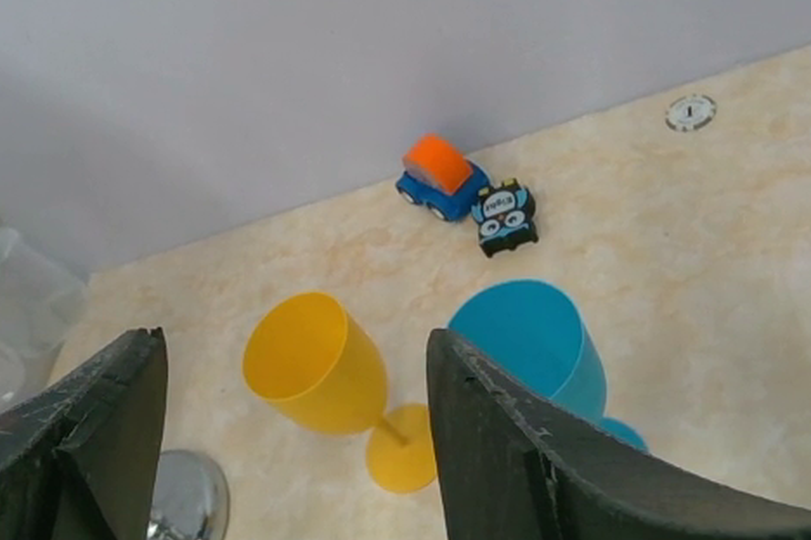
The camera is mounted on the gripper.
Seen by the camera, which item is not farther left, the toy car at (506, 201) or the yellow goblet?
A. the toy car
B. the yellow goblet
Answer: A
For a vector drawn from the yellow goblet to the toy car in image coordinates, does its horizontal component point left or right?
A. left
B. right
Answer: B
